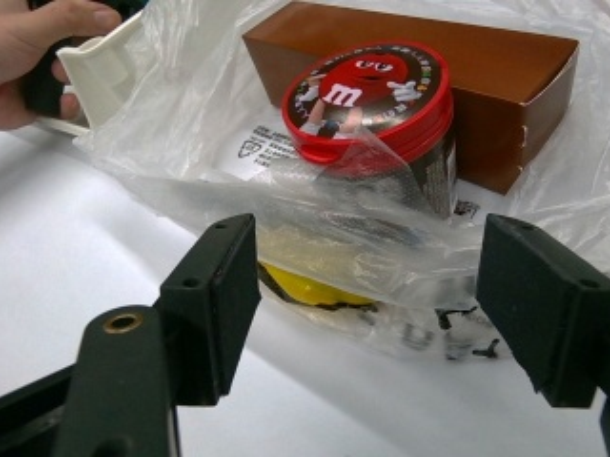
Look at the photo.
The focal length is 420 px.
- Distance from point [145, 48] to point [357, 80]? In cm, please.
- About 16.5 cm, straight-line.
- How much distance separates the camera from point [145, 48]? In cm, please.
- Somewhere near 25.8 cm.
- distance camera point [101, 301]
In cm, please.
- Looks like 23.6 cm.
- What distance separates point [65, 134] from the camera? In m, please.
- The camera is 0.378 m from point [65, 134].
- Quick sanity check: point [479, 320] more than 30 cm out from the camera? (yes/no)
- No
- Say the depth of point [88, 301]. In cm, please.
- Its depth is about 24.0 cm.
